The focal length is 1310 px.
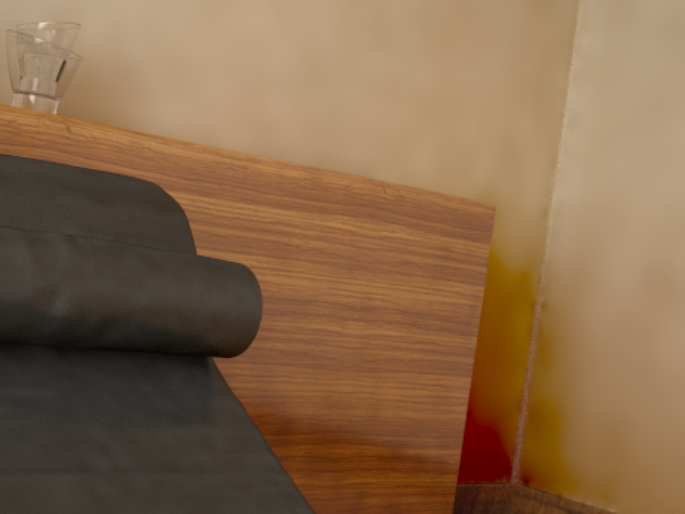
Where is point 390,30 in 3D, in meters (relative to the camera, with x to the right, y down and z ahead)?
(0.13, -0.62, 3.55)

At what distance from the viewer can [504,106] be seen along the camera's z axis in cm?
391

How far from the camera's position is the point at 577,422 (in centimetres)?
398

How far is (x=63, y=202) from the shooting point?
1.75 meters

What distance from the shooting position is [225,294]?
1.73 meters

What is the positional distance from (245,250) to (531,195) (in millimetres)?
1542

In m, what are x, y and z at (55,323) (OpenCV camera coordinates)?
(-0.34, 0.08, 1.56)

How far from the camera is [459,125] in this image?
149 inches

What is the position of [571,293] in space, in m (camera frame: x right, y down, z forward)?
(0.70, 0.11, 4.04)

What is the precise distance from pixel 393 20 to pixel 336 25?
0.21 metres

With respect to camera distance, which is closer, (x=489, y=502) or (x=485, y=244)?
(x=485, y=244)

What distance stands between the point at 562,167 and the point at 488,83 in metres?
0.43

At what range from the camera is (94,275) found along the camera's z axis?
1.59 metres

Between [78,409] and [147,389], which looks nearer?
[78,409]

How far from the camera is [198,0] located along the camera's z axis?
122 inches

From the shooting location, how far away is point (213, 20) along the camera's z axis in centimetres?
314

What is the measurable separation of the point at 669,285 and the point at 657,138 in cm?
44

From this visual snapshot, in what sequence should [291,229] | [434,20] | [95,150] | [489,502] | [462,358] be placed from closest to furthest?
[95,150] < [291,229] < [462,358] < [434,20] < [489,502]

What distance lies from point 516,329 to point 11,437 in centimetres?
273

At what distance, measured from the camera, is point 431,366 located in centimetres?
315

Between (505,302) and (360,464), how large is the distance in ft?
3.73

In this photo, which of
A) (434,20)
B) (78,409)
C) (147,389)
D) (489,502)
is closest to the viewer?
(78,409)

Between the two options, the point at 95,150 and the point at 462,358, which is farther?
the point at 462,358
